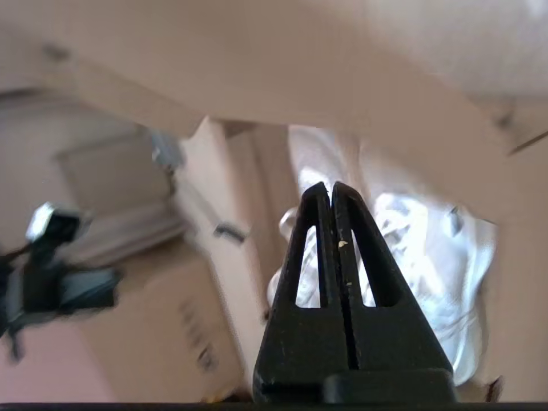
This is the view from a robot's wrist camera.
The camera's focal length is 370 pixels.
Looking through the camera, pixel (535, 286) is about 273 millimeters away.
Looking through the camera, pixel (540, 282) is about 269 millimeters away.
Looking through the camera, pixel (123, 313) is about 1092 millimeters away.
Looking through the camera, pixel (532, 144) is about 236 millimeters away.
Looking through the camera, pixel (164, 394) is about 1199 millimeters away.
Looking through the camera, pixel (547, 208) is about 244 millimeters away.
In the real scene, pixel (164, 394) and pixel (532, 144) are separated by 1276 millimeters, point to point.
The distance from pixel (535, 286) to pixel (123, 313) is 1070 millimeters.
